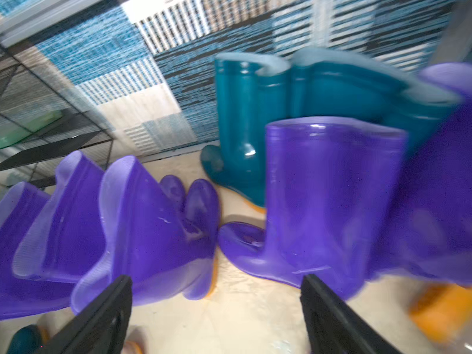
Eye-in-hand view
- left/right distance from the fingertips to the tall purple rain boot located at x=335, y=159
In cm, please. Answer in a sentence.
- Centering the tool tip on the tall purple rain boot located at x=335, y=159 calls for a sideways translation of 13.3 cm to the right.
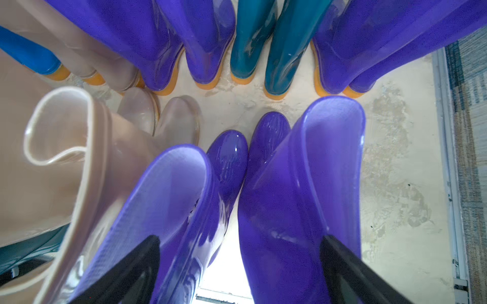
- left/right distance from the fingertips to the back teal boot located at x=257, y=12
In cm, please. Answer in a sentence.
- Centering the tool tip on the back teal boot located at x=257, y=12 calls for a sideways translation of 2.0 cm to the right.
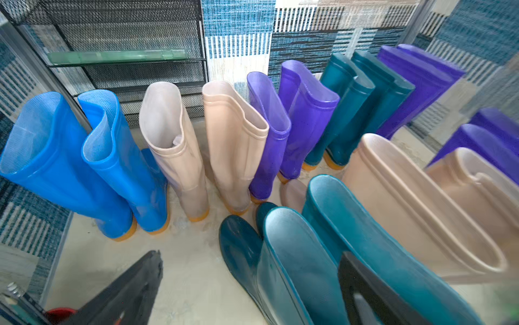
- left/right distance from the fingertips to the beige boot located at x=154, y=122
In cm, please. Answer in a sentence.
- Centering the tool tip on the beige boot located at x=154, y=122 calls for a sideways translation of 14.1 cm to the left.
